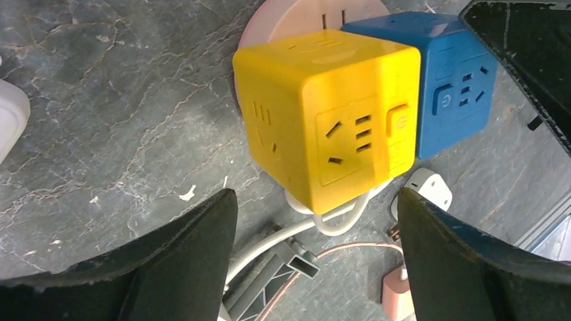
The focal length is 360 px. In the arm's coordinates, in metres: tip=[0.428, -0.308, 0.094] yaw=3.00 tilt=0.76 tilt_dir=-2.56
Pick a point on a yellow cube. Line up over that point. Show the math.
Yellow cube: pixel (327, 128)
Where the gripper would land: (315, 194)
Error right in the image ≈ 0.000 m
Error up in the image ≈ 0.031 m
Image right, in the arm's axes = (cos(yaw), sin(yaw)) = (cos(3.00), sin(3.00)) = (-0.990, 0.141)
Image up, in the arm's axes = (-sin(yaw), cos(yaw)) = (-0.141, -0.990)
Move = error right * image right + error up * image up = 0.000 * (-0.990, 0.141) + 0.031 * (-0.141, -0.990) = (-0.004, -0.031) m
Goal = tip + move = (0.428, -0.308) + (-0.004, -0.031) = (0.424, -0.339) m
Length of the move = sqrt((-0.004)^2 + (-0.031)^2) = 0.031 m
Lined up before moving (within 0.02 m)? 0.031 >= 0.02, so no
